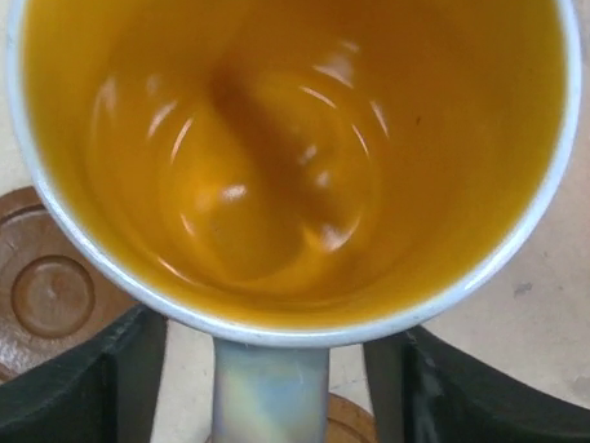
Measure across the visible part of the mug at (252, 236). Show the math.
Real size: about 6.6 cm
Endpoints: (69, 236), (527, 236)
Size in the image = 527 - 69 = 458 px
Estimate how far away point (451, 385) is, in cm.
8.6
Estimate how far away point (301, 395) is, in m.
0.094
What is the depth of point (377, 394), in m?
0.133
